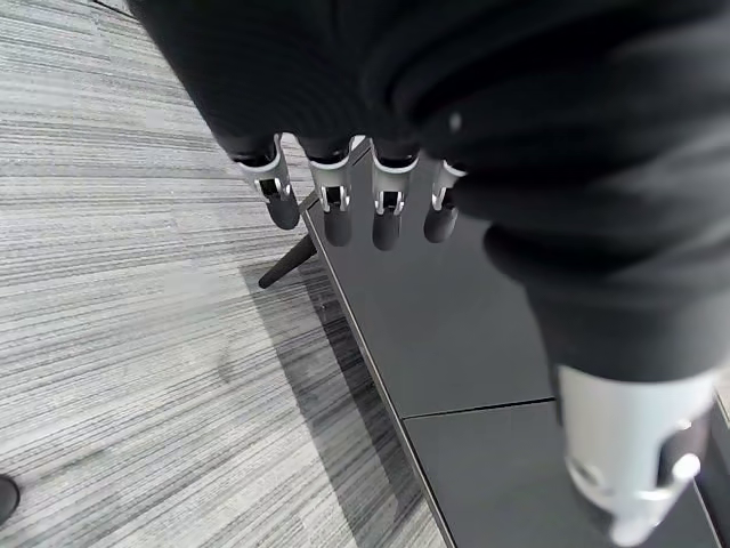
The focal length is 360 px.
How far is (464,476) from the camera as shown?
1.726ft

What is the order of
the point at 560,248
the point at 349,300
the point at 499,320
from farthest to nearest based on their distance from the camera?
the point at 349,300, the point at 499,320, the point at 560,248

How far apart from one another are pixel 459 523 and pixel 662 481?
58.8 centimetres

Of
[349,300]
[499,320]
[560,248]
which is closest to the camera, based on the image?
[560,248]

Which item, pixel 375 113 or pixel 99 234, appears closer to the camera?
pixel 375 113

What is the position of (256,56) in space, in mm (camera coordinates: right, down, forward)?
(-21, -43, 65)

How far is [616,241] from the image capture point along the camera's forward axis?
5.2cm

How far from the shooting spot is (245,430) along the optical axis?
58.6 cm

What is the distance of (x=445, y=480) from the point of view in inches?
21.74

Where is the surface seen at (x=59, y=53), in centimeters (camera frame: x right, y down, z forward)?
(-51.8, -39.8, 57.8)

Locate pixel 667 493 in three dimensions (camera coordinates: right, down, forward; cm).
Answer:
(6.0, 4.1, 7.2)

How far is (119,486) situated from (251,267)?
1.270 feet

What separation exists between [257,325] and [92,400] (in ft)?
0.836

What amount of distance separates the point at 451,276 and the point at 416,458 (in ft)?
1.048

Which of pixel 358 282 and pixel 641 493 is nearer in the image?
pixel 641 493

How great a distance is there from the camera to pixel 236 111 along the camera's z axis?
80 mm

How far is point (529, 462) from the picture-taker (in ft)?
1.498

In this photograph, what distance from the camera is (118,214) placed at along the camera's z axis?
0.565 meters

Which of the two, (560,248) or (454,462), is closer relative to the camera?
(560,248)

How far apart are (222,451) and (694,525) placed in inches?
23.55

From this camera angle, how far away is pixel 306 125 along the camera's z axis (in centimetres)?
8.2

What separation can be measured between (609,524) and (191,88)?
138 millimetres

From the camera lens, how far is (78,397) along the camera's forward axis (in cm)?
46.6
